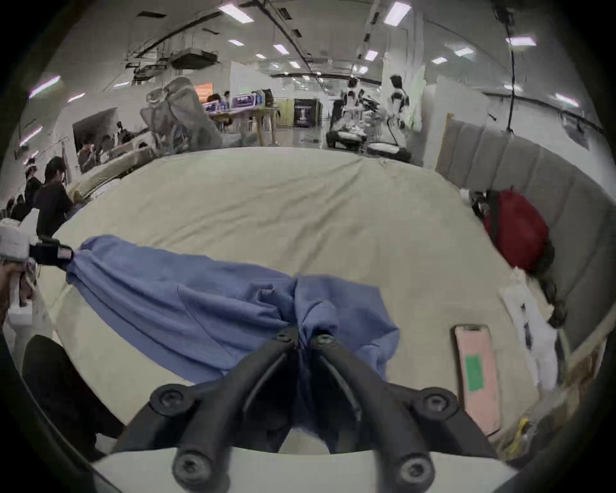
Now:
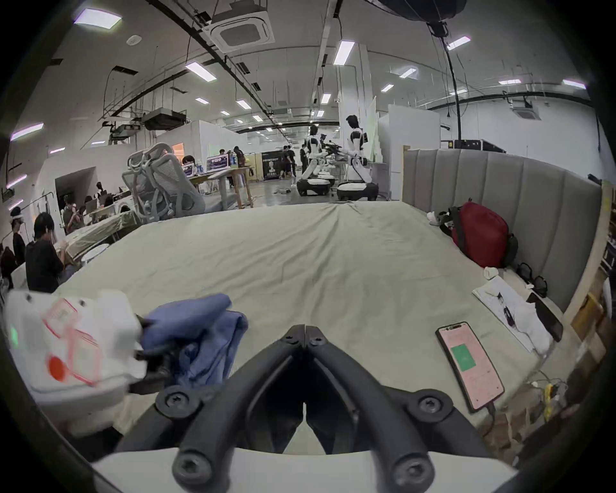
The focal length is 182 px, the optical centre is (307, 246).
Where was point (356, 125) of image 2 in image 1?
[399, 86]
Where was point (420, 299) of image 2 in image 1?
[439, 282]
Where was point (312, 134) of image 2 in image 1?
[350, 86]
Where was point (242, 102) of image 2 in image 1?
[280, 47]
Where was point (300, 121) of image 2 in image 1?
[340, 74]
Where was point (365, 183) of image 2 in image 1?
[398, 147]
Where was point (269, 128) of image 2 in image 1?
[305, 76]
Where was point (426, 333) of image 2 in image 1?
[439, 326]
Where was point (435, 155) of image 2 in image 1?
[481, 131]
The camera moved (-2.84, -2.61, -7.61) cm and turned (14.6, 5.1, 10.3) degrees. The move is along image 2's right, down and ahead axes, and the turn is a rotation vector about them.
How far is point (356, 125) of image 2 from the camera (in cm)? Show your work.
In image 1: (399, 86)
Lens distortion: too large to triangulate
Depth ~ 257.2 cm
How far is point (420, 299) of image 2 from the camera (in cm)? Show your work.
In image 1: (439, 282)
Lens distortion: too large to triangulate
Depth ~ 32.5 cm
